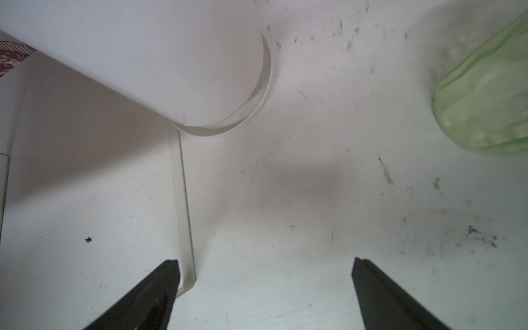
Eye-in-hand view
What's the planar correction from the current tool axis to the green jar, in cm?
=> right 12.7, then up 7.3
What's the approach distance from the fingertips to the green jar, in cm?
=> 5.3
